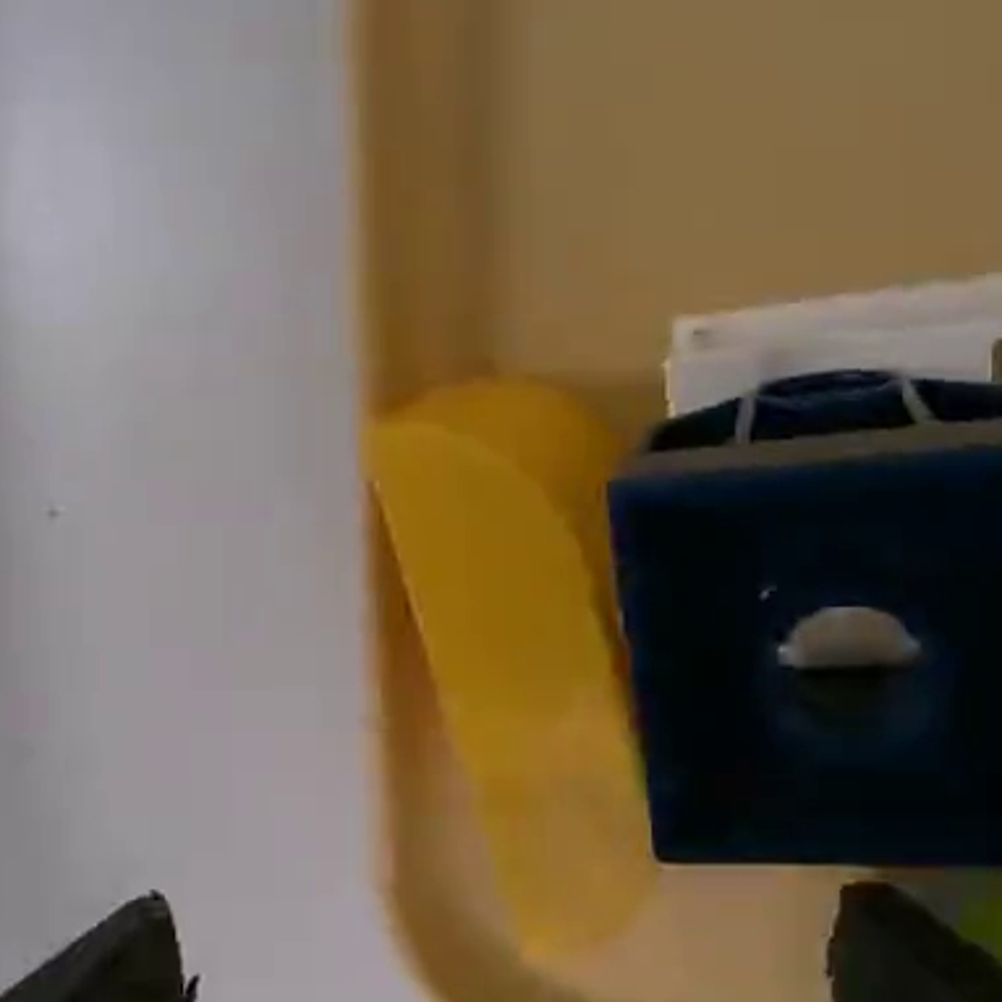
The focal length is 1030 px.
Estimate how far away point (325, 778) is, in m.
0.160
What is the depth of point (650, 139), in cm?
11.5
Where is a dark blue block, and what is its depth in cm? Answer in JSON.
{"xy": [864, 657], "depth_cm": 9.7}
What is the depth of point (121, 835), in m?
0.175
